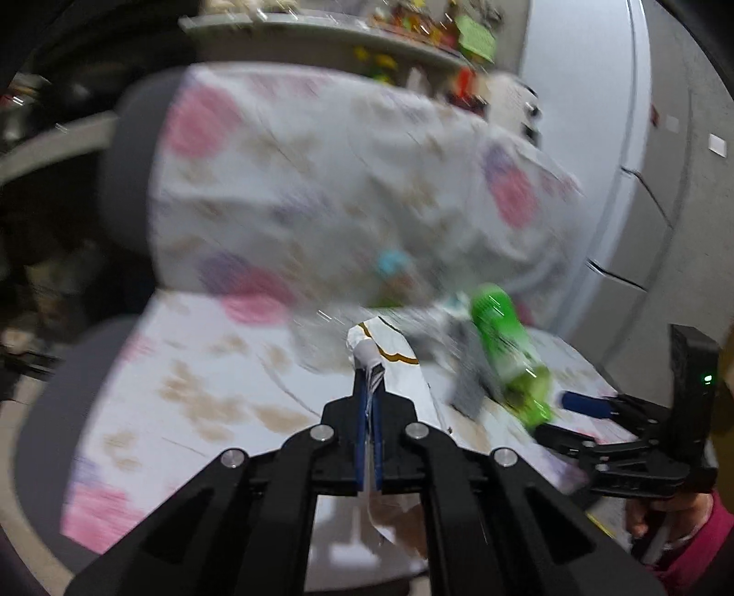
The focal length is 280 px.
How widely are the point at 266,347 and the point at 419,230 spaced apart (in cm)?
25.7

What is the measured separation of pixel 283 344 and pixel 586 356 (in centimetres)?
93.3

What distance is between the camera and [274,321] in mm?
368

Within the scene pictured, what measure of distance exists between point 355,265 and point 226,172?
0.21 metres

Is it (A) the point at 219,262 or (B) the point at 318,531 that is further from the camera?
(A) the point at 219,262

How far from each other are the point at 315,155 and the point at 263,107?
102mm

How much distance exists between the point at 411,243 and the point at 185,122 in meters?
0.36

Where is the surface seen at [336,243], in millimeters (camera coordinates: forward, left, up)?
(356, 38, 85)

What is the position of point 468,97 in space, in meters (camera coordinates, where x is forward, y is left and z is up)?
(0.513, -0.249, 0.516)

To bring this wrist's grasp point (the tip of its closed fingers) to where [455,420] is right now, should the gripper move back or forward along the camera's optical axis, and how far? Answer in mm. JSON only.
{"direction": "forward", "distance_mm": 133}

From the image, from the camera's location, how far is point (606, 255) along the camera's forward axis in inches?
19.29

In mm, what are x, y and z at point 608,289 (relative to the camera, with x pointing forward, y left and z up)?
(544, -645, 54)

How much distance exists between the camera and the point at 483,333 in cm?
35.7

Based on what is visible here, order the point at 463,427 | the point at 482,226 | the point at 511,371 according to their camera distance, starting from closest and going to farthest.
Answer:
the point at 463,427 < the point at 511,371 < the point at 482,226

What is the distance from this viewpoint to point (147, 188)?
257 mm

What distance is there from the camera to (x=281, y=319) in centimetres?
37.6

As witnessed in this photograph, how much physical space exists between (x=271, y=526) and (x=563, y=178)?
2.119 feet

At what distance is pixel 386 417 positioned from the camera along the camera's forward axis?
0.289ft

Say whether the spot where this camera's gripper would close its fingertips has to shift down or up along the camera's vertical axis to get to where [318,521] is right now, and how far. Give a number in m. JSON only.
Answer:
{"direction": "down", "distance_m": 0.116}

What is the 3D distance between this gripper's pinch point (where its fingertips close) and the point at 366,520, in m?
0.12

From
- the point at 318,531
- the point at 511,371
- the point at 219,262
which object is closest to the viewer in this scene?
the point at 318,531

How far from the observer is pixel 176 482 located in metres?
0.15

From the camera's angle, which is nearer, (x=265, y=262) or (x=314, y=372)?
(x=314, y=372)

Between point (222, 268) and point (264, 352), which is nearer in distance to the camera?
point (264, 352)

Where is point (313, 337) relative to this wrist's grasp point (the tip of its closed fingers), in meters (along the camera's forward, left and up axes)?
(0.222, 0.067, 0.000)

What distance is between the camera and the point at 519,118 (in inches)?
22.30

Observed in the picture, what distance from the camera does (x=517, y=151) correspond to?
396 millimetres
